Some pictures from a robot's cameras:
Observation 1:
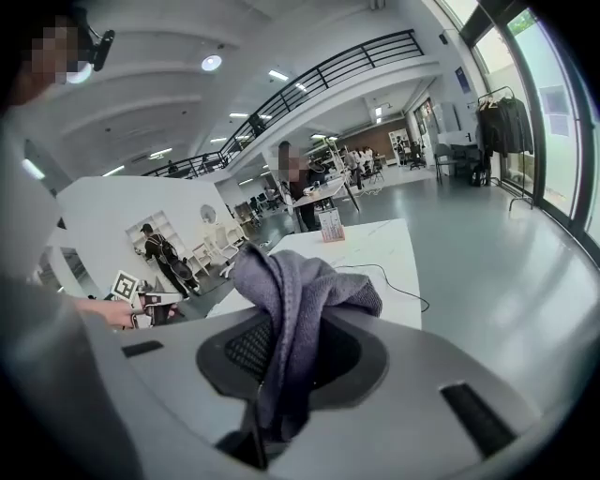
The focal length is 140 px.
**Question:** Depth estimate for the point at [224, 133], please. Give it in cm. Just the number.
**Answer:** 652

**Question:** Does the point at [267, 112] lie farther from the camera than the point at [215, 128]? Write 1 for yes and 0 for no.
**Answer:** 0

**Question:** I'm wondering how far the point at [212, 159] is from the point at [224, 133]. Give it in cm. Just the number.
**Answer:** 271

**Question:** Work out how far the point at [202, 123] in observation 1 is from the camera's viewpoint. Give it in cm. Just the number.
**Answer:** 486

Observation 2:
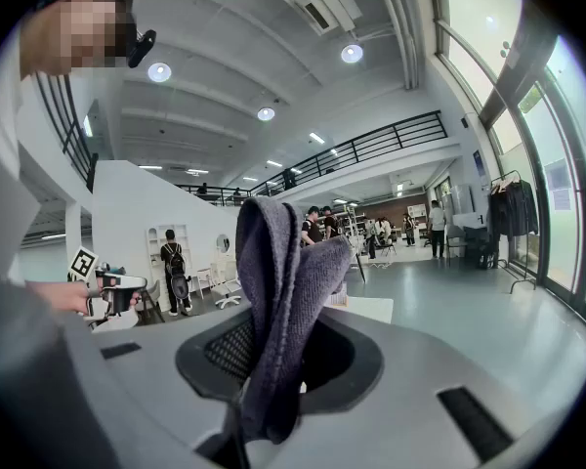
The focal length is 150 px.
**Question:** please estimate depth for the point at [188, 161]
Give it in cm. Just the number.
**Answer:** 603

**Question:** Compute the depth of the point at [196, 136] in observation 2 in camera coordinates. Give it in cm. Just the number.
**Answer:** 482

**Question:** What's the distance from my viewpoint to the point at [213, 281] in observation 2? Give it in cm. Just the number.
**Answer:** 350

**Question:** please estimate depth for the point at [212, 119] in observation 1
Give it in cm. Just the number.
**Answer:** 501

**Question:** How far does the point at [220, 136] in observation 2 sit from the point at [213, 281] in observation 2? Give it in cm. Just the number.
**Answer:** 601

